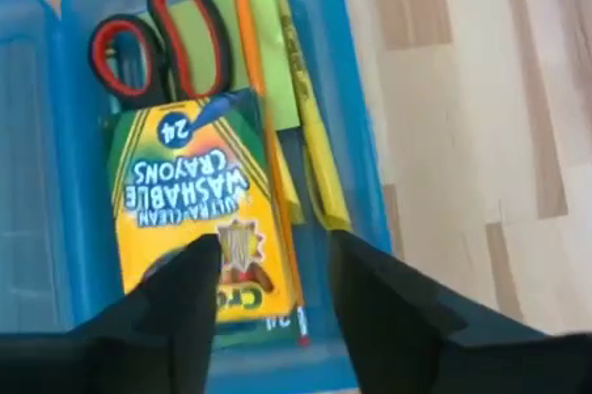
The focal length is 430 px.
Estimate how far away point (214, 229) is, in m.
0.177
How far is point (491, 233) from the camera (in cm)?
22.1
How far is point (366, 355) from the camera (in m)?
0.083
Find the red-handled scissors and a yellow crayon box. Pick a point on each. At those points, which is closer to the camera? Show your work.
Red-handled scissors: pixel (166, 59), depth ≈ 21.6 cm
Yellow crayon box: pixel (186, 164), depth ≈ 18.2 cm
Comparison: 18.2 < 21.6
Closer to the camera: yellow crayon box
